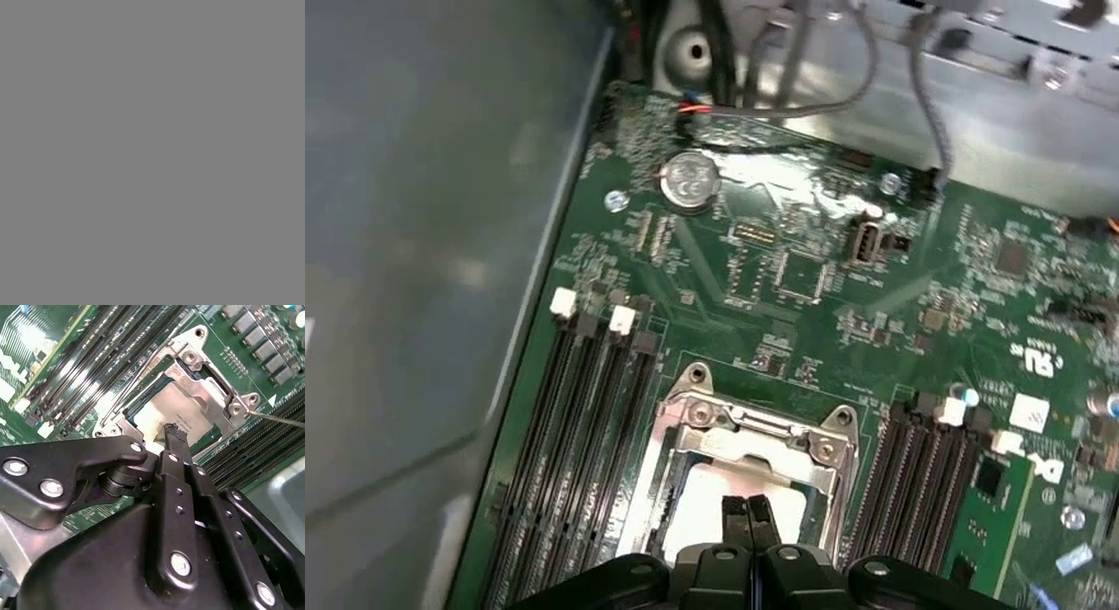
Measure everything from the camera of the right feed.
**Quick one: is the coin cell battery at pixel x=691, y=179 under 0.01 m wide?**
No

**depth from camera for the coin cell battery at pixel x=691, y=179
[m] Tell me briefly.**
It's 0.179 m away.

